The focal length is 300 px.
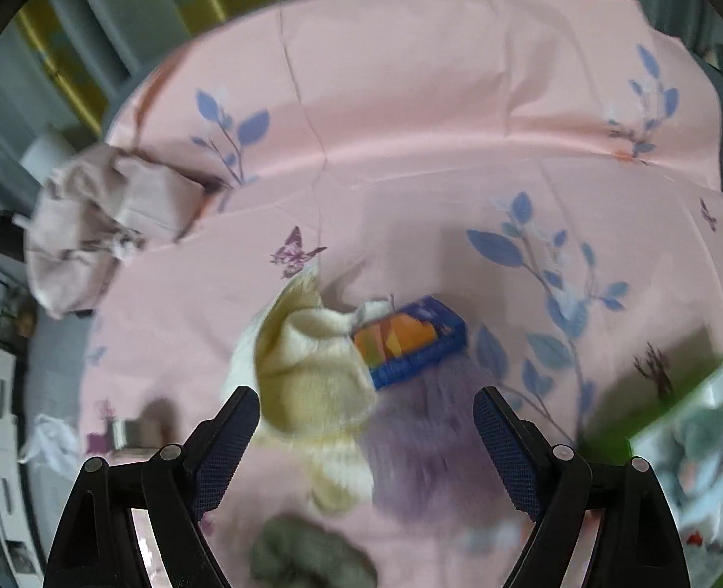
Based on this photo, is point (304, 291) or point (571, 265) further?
point (571, 265)

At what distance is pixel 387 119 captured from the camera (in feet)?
1.039

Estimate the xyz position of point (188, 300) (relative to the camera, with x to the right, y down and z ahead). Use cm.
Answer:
(-19.2, 0.5, 30.0)

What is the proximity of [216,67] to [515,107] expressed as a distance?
1.213ft

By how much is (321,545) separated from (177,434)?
0.178 metres

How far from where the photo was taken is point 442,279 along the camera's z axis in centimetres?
25.3

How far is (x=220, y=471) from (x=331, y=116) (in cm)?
35.6

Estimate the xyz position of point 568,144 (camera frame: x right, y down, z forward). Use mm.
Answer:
(264, -197, 290)

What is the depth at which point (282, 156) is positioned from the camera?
14.28 inches

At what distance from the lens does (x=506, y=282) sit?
9.40 inches

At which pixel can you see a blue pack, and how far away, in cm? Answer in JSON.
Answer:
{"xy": [414, 344], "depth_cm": 19.1}

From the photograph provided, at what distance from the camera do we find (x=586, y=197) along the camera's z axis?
0.826 ft

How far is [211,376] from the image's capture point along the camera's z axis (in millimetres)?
259

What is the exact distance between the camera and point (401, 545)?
0.170 meters

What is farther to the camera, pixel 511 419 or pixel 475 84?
pixel 475 84

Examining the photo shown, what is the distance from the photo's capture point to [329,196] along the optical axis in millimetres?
321

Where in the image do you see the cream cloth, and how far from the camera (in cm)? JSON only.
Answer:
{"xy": [310, 373], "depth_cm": 19.7}

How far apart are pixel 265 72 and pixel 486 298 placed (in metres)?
0.340

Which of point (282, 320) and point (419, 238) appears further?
point (419, 238)
